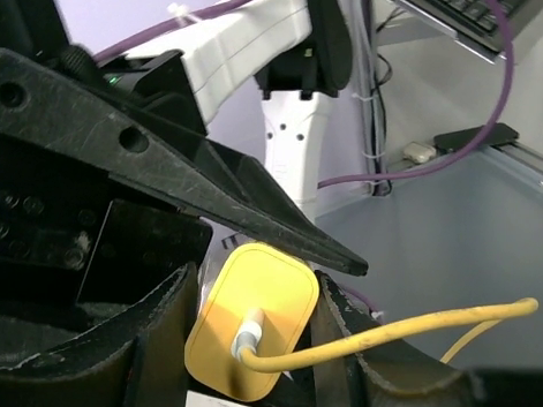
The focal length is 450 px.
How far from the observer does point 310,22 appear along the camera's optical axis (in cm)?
41.6

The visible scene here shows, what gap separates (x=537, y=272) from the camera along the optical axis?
1.984 feet

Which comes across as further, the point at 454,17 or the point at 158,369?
the point at 454,17

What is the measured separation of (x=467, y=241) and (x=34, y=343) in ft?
2.170

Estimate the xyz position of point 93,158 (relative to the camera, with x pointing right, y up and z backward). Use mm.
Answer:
(-52, 13, -132)

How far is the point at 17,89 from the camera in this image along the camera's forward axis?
126 millimetres

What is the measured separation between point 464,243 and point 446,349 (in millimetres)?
201

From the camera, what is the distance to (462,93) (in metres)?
0.937

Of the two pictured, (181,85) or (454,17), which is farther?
(454,17)

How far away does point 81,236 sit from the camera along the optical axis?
0.515ft

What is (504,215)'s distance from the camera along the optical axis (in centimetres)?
71.1

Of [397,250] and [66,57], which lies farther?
[397,250]

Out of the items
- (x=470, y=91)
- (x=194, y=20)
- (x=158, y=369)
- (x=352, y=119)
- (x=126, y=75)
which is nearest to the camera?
(x=158, y=369)

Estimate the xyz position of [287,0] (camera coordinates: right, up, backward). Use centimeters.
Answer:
(1.4, 17.0, -38.7)

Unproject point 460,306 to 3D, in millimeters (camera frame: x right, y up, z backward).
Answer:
(250, -136, -587)

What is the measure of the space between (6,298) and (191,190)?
0.072 metres

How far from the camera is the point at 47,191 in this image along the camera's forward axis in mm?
147

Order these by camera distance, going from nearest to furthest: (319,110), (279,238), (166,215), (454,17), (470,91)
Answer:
(279,238) < (166,215) < (319,110) < (454,17) < (470,91)

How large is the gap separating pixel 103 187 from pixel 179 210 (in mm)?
33

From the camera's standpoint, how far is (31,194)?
144 mm

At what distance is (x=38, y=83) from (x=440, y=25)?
48.9 cm

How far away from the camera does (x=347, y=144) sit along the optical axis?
79.9 centimetres

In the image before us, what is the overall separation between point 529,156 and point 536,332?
1.346ft
